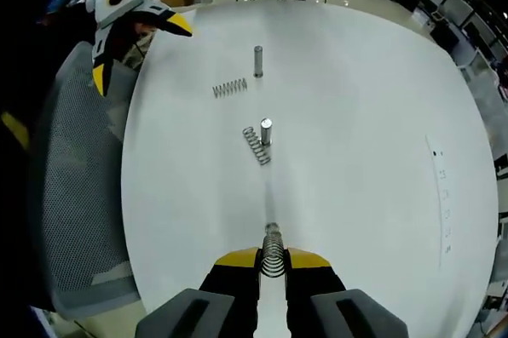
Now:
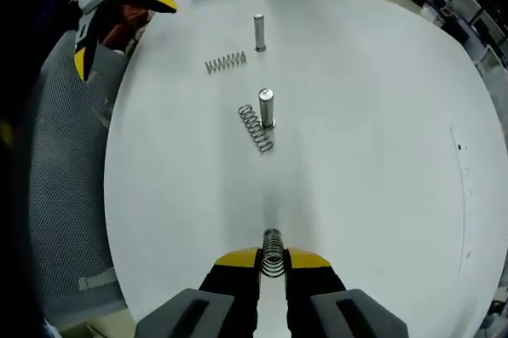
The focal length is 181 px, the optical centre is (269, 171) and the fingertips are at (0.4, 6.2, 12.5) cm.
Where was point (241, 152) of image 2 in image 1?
[242, 166]
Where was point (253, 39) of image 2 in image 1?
[252, 67]
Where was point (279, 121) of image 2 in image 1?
[274, 138]
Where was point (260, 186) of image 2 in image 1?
[259, 194]
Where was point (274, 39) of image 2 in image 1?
[270, 64]
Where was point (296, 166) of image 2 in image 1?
[289, 177]
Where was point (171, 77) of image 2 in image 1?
[181, 97]
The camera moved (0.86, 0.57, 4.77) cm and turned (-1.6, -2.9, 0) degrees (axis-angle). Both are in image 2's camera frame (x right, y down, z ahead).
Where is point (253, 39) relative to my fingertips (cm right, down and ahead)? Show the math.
Same point in image 1: (252, 67)
Lens distortion: too large to triangulate
Depth by eye ≈ 20.9 cm
Right of the camera ≈ -2.3 cm
Down from the camera ≈ -19.0 cm
From the fingertips = (right, down, depth) - fingertips = (-2.3, -19.0, 20.9) - (0.4, 6.2, 12.5) = (-2.7, -25.2, 8.4) cm
Is that point where the fingertips would close? no
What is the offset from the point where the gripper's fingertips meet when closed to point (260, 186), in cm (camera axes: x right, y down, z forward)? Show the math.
Same point in image 1: (259, 194)
Lens distortion: small
Corrected for the turn = (259, 194) rotated by (1.6, 2.9, 0) degrees = (268, 189)
Parallax in x = 268 - 260 = 8 px, too small to triangulate
Depth by eye ≈ 17.4 cm
Right of the camera = (x - centre x) · depth / focal length = (260 - 269) · 17.4 / 181 = -0.9 cm
Down from the camera = (y - centre y) · depth / focal length = (186 - 171) · 17.4 / 181 = 1.4 cm
From the fingertips = (right, down, depth) - fingertips = (-0.9, 1.4, 17.4) - (0.4, 6.2, 12.5) = (-1.3, -4.8, 4.9) cm
Is that point where the fingertips would close? no
